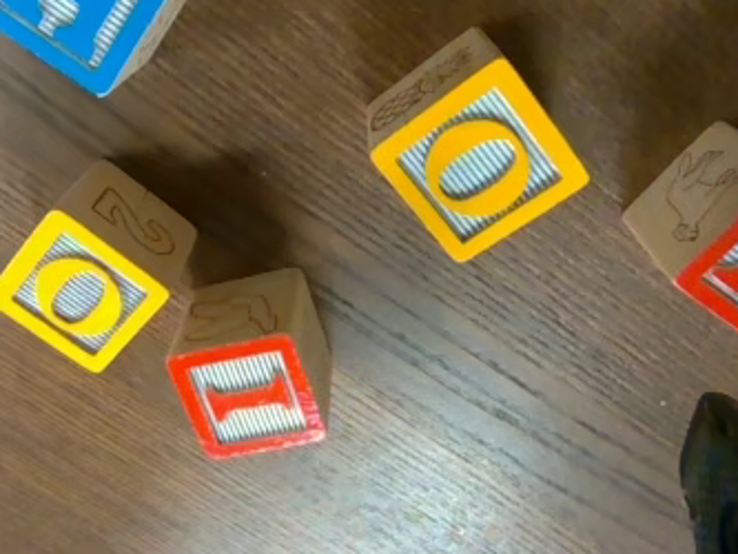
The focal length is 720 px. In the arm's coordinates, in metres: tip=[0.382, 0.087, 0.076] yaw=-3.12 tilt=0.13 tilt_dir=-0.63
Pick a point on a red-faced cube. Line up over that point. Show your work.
Red-faced cube: at (251, 360)
Spot straight below the gripper: (317, 211)
Gap right in the image ≈ -0.013 m
Gap up in the image ≈ -0.024 m
Image right, in the arm's axes = (cos(yaw), sin(yaw)) = (cos(-3.12), sin(-3.12)) = (-1.000, -0.022)
Image up, in the arm's axes = (-sin(yaw), cos(yaw)) = (0.022, -1.000)
Move = gap right × image right + gap up × image up = -0.013 × (-1.000, -0.022) + (-0.024) × (0.022, -1.000) = (0.012, 0.024) m
Goal = tip + move = (0.382, 0.087) + (0.012, 0.024) = (0.394, 0.111) m
Length of the move = √(0.012² + 0.024²) = 0.027 m
Lined up to begin with (within 0.02 m)? 0.027 ≥ 0.02, so no
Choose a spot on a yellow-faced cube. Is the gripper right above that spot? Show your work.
Yellow-faced cube: at (473, 156)
Spot straight below the gripper: (317, 211)
Gap right in the image ≈ 0.030 m
Gap up in the image ≈ 0.025 m
Image right, in the arm's axes = (cos(yaw), sin(yaw)) = (cos(-3.12), sin(-3.12)) = (-1.000, -0.022)
Image up, in the arm's axes = (-sin(yaw), cos(yaw)) = (0.022, -1.000)
Move = gap right × image right + gap up × image up = 0.030 × (-1.000, -0.022) + 0.025 × (0.022, -1.000) = (-0.029, -0.026) m
Goal = tip + move = (0.382, 0.087) + (-0.029, -0.026) = (0.353, 0.061) m
Length of the move = √((-0.029)² + (-0.026)²) = 0.039 m
Lined up (within 0.02 m)? 0.039 ≥ 0.02, so no
